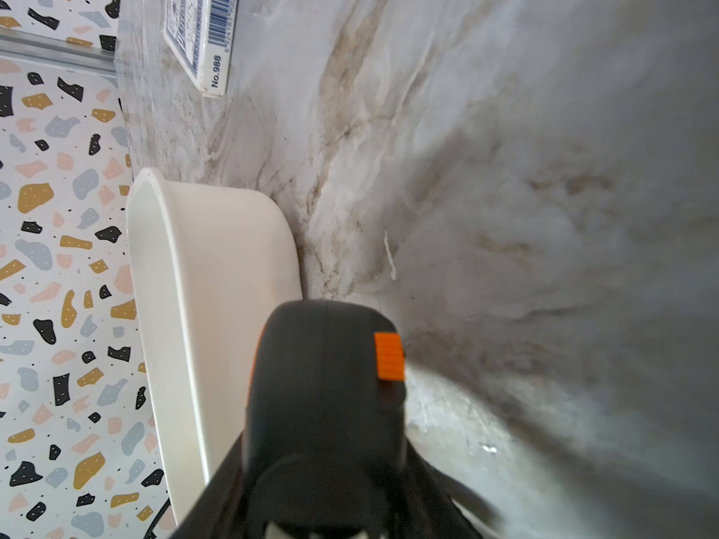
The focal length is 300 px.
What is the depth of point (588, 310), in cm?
7.2
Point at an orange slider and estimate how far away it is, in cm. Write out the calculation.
Pixel: (388, 355)
Edges: (388, 332), (392, 380)
Size in pixels = √((392 - 388)² + (380 - 332)²) = 48 px
Actual size ≈ 1.1 cm
Depth = focal length × actual size / size in pixels = 300 × 1.1 / 48 = 6.9 cm
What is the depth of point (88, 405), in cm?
59.9
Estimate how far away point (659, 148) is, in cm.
5.9
